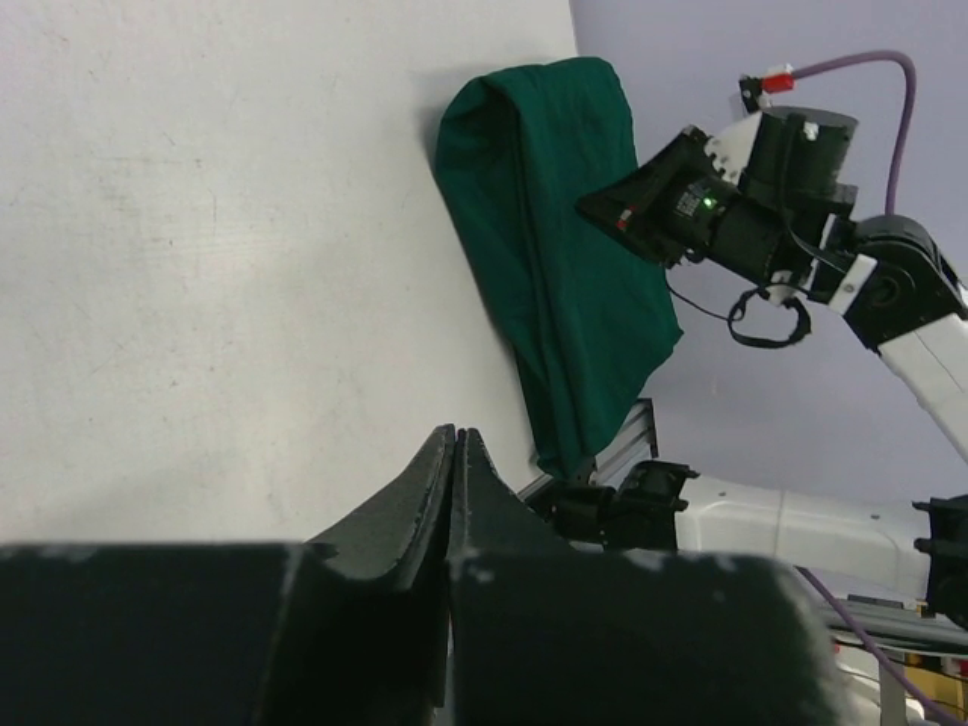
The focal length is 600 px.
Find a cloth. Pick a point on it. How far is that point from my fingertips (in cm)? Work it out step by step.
Where the fingertips would meet: pixel (460, 438), depth ≈ 14.9 cm
Cloth: pixel (536, 136), depth ≈ 48.9 cm
Ahead = object depth - fingertip depth = 48.9 - 14.9 = 34.0 cm
Right of the fingertips ≈ 5.1 cm
Down from the fingertips ≈ -20.9 cm
Total distance = √(ahead² + right² + down²) = √(34.0² + 5.1² + (-20.9)²) = 40.2 cm
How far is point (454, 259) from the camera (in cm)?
53.3
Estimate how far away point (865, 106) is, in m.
0.664
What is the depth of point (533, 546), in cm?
7.6
